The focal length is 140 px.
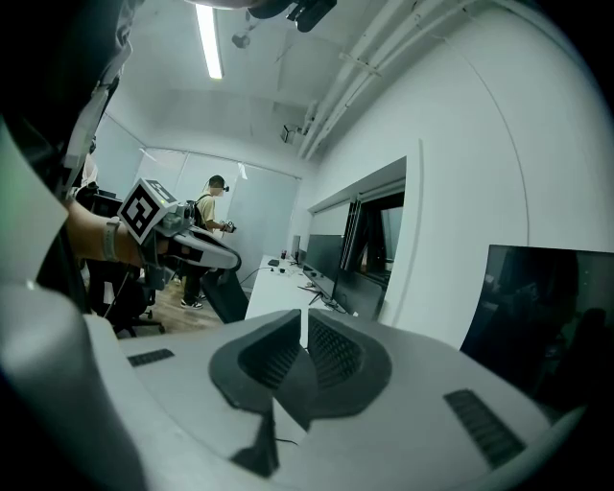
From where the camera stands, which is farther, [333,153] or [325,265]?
[333,153]

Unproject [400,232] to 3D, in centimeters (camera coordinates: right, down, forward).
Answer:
(49.0, -5.2, 68.9)

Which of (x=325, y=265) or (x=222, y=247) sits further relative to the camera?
(x=325, y=265)

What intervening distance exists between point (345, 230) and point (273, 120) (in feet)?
8.937

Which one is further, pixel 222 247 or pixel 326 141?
pixel 326 141

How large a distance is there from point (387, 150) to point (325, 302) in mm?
1201

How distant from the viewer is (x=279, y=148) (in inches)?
99.45

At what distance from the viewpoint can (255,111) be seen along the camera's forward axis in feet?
7.397

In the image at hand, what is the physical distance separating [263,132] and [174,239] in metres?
3.175

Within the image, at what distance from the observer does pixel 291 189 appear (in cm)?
270.1

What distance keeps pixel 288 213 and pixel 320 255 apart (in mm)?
1870

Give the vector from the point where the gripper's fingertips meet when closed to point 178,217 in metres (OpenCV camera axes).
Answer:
(-0.196, -0.093, 0.076)

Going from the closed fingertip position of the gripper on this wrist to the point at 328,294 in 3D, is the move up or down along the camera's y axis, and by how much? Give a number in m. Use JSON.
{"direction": "down", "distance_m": 0.253}

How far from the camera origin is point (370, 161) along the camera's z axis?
1076 mm

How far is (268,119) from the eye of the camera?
2.357 m

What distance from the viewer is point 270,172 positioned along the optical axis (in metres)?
2.547

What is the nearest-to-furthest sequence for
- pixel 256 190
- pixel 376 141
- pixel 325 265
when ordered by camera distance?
pixel 325 265
pixel 376 141
pixel 256 190

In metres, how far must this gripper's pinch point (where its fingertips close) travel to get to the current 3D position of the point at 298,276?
1.482

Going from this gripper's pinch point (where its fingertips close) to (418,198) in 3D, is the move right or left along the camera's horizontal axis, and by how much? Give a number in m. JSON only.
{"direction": "right", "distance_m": 0.564}

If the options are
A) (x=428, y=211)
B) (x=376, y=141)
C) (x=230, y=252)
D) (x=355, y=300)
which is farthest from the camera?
(x=376, y=141)

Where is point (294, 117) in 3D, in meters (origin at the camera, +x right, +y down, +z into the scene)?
(-0.289, -2.614, 2.470)

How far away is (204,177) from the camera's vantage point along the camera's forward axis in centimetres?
219.4

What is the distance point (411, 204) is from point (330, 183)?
1412mm

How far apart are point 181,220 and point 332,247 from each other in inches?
30.34

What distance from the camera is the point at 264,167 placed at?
2.486 m

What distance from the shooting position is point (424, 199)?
584 millimetres

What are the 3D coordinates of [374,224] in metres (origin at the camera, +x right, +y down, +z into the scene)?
(0.705, -0.184, 1.445)
